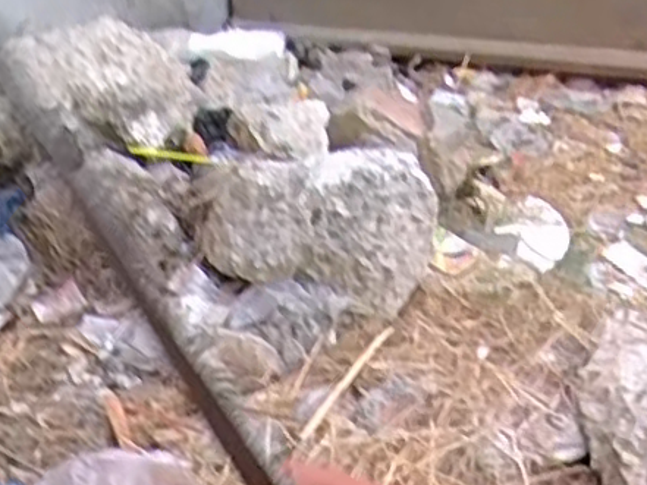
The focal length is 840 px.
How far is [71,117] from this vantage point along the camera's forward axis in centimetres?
138.1

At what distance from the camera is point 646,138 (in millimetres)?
1714

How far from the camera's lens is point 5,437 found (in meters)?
1.008

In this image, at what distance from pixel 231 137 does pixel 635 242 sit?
73.2 centimetres

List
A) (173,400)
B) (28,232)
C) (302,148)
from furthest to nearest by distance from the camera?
(302,148)
(28,232)
(173,400)

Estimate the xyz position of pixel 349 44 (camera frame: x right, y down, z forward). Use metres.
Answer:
(0.066, -0.486, 2.087)

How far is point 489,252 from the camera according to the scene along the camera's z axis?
138.8 cm

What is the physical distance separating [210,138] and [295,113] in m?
0.161

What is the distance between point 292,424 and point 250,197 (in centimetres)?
38.1

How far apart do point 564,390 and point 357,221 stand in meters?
0.363

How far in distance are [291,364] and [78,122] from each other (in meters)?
0.554

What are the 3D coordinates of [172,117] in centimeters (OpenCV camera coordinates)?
(-25.5, -21.0, 144.4)

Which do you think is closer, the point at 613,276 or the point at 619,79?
the point at 613,276

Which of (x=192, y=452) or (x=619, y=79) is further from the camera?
(x=619, y=79)

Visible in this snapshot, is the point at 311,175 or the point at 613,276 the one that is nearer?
the point at 311,175

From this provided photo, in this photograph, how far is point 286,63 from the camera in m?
1.813

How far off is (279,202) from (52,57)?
481 millimetres

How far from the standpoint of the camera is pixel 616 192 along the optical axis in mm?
1554

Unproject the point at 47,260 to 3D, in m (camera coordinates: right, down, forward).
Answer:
(-0.421, 0.028, 1.305)

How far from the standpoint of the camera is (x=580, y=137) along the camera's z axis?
1.699 meters

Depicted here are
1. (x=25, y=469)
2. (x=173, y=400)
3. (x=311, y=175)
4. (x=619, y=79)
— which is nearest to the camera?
(x=25, y=469)

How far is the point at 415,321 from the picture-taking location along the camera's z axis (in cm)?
124.9

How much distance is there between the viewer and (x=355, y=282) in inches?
47.56
